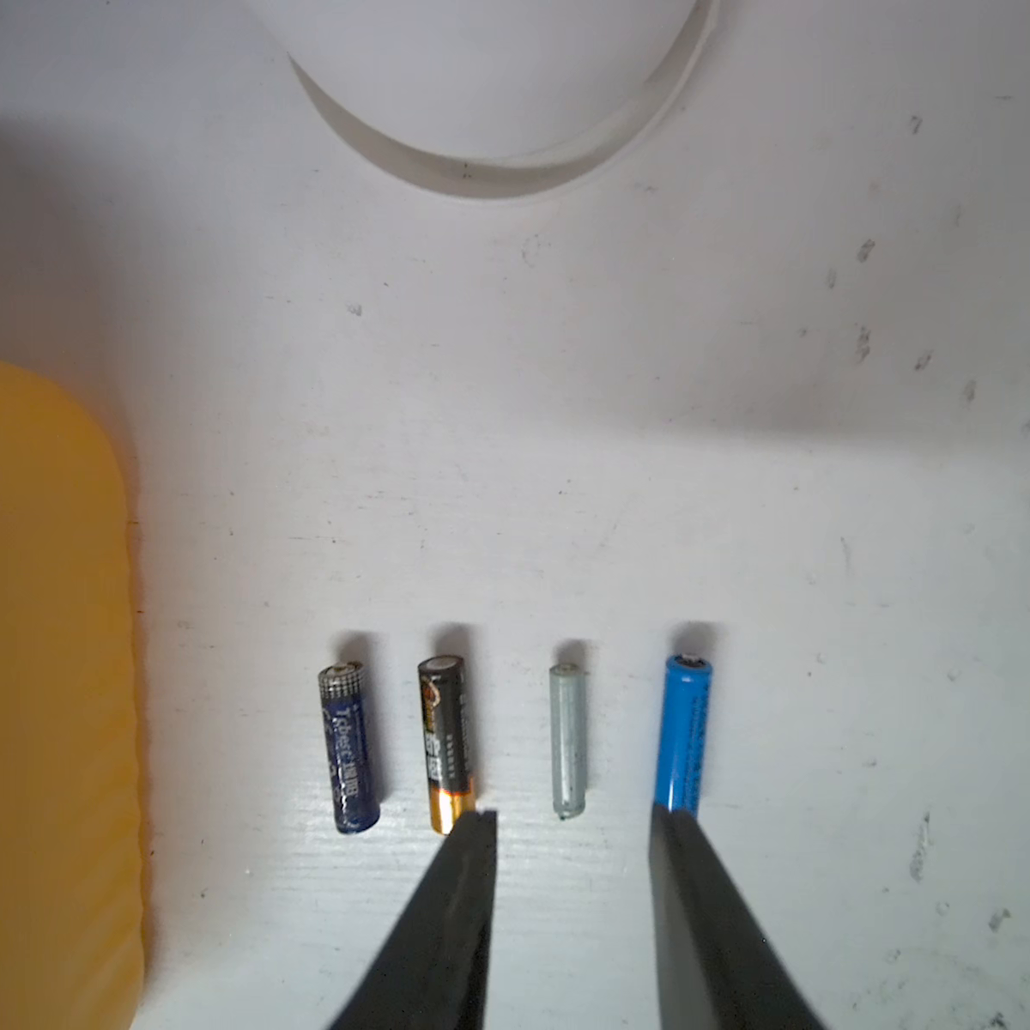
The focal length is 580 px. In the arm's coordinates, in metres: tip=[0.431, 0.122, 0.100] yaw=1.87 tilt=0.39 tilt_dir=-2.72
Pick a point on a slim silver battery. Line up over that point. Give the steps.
Slim silver battery: pixel (568, 684)
Going straight down, the gripper lands at: (580, 666)
Gap right in the image ≈ -0.003 m
Gap up in the image ≈ -0.004 m
Image right, in the arm's axes = (cos(yaw), sin(yaw)) = (cos(1.87), sin(1.87)) = (-0.295, 0.956)
Image up, in the arm's axes = (-sin(yaw), cos(yaw)) = (-0.956, -0.295)
Move = gap right × image right + gap up × image up = -0.003 × (-0.295, 0.956) + (-0.004) × (-0.956, -0.295) = (0.005, -0.002) m
New position = tip + move = (0.431, 0.122) + (0.005, -0.002) = (0.436, 0.120) m
Length of the move = √(0.005² + (-0.002)²) = 0.005 m
Lined up before moving (within 0.02 m)? 0.005 < 0.02, so yes
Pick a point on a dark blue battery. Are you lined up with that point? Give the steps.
Dark blue battery: pixel (356, 809)
Going straight down, the gripper lands at: (580, 666)
Gap right in the image ≈ -0.068 m
Gap up in the image ≈ -0.042 m
Image right, in the arm's axes = (cos(yaw), sin(yaw)) = (cos(1.87), sin(1.87)) = (-0.295, 0.956)
Image up, in the arm's axes = (-sin(yaw), cos(yaw)) = (-0.956, -0.295)
Move = gap right × image right + gap up × image up = -0.068 × (-0.295, 0.956) + (-0.042) × (-0.956, -0.295) = (0.060, -0.053) m
New position = tip + move = (0.431, 0.122) + (0.060, -0.053) = (0.491, 0.069) m
Length of the move = √(0.060² + (-0.053)²) = 0.080 m
Lined up (within 0.02 m)? 0.080 ≥ 0.02, so no
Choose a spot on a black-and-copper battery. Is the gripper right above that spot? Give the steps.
Black-and-copper battery: pixel (442, 681)
Going straight down, the gripper lands at: (580, 666)
Gap right in the image ≈ -0.041 m
Gap up in the image ≈ -0.002 m
Image right, in the arm's axes = (cos(yaw), sin(yaw)) = (cos(1.87), sin(1.87)) = (-0.295, 0.956)
Image up, in the arm's axes = (-sin(yaw), cos(yaw)) = (-0.956, -0.295)
Move = gap right × image right + gap up × image up = -0.041 × (-0.295, 0.956) + (-0.002) × (-0.956, -0.295) = (0.014, -0.039) m
New position = tip + move = (0.431, 0.122) + (0.014, -0.039) = (0.445, 0.083) m
Length of the move = √(0.014² + (-0.039)²) = 0.041 m
Lined up (within 0.02 m)? 0.041 ≥ 0.02, so no
